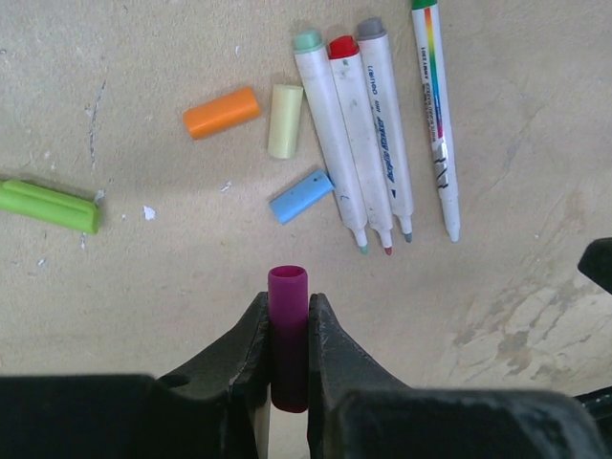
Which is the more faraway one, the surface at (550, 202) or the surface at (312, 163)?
surface at (550, 202)

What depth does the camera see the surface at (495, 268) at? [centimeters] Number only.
25.5

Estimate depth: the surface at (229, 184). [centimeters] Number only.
19.2

